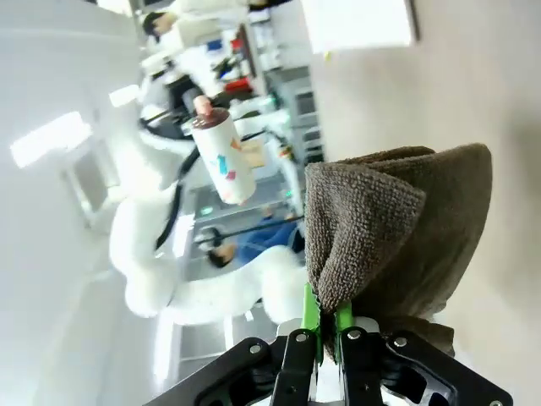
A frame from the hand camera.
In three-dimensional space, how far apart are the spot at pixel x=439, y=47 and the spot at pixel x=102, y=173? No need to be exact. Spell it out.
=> three hundred nine centimetres
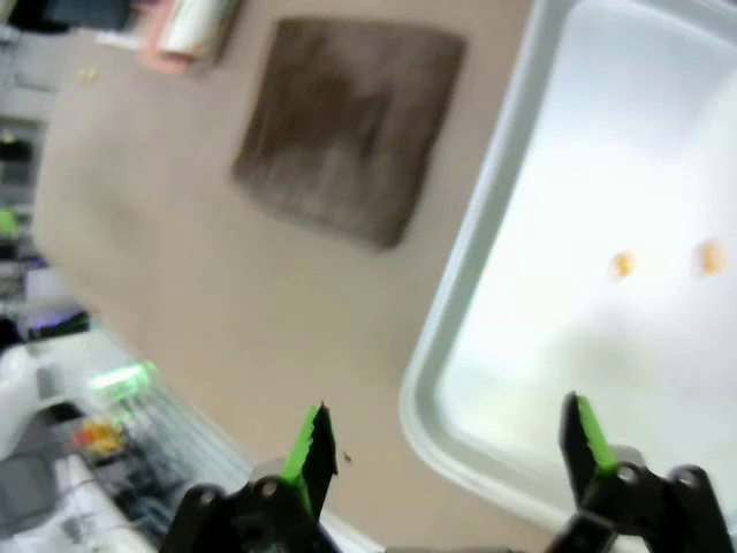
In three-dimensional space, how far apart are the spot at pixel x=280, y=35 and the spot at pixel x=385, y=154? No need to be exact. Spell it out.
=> sixteen centimetres
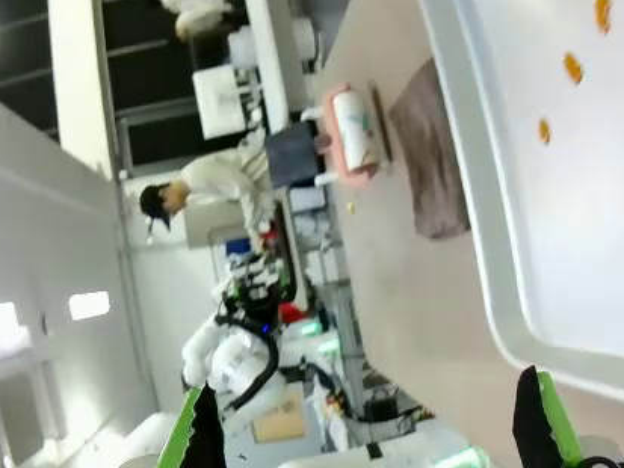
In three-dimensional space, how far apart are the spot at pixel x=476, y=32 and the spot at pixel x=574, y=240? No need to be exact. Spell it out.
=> eighteen centimetres
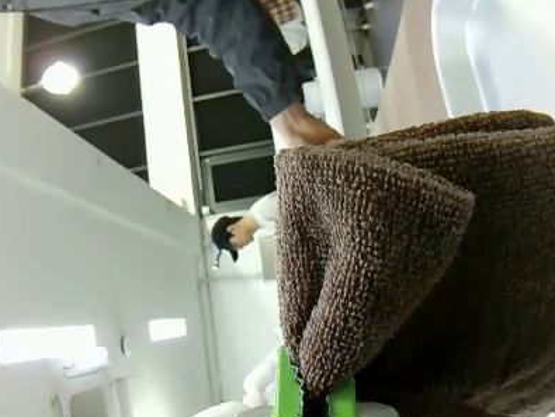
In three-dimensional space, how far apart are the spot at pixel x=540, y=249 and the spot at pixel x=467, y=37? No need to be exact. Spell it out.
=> thirty centimetres
